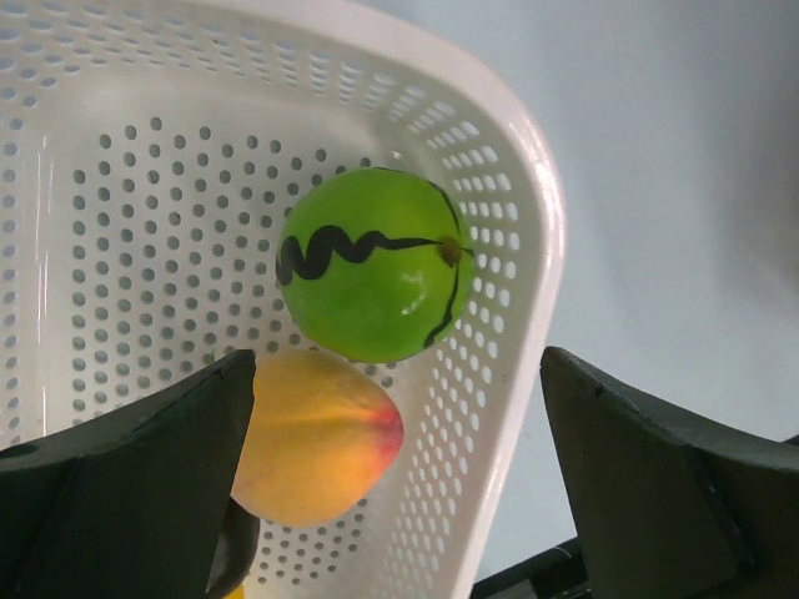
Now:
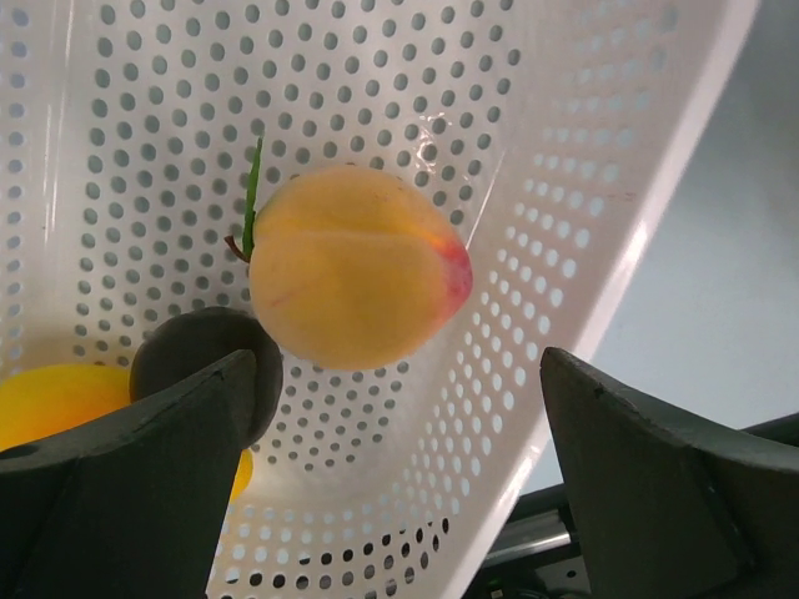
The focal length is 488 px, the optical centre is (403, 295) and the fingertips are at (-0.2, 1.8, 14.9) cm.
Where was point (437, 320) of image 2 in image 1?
[374, 477]
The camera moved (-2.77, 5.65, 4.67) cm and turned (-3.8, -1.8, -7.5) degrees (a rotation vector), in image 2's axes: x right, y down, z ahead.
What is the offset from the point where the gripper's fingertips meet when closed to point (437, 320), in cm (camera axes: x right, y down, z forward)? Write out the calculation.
In image 1: (374, 477)
Lens distortion: small
With the camera's turn undone = (374, 477) rotated by (3.8, 1.8, 7.5) degrees = (369, 437)
Shift in y = 437 − 320 = 117 px
Pixels from centre = 437 − 295 = 142 px
Depth = (focal length × move down − pixels from centre × move ahead) / shift = (488 × 5.65 − 142 × 4.67) / 117 = (2757.2 − 663.14) / 117 = 2094.06 / 117 = 17.9 cm
Right of the camera = (x − centre x) × depth / focal length = (437 − 403) × 17.9 / 488 = 1.2 cm
Down from the camera = (y − centre y) × depth / focal length = (320 − 295) × 17.9 / 488 = 0.9 cm
Offset = (right, down, depth) − fingertips = (1.2, 0.9, 17.9) − (-0.2, 1.8, 14.9) = (1.4, -0.9, 3.0) cm
Between the fingers? no
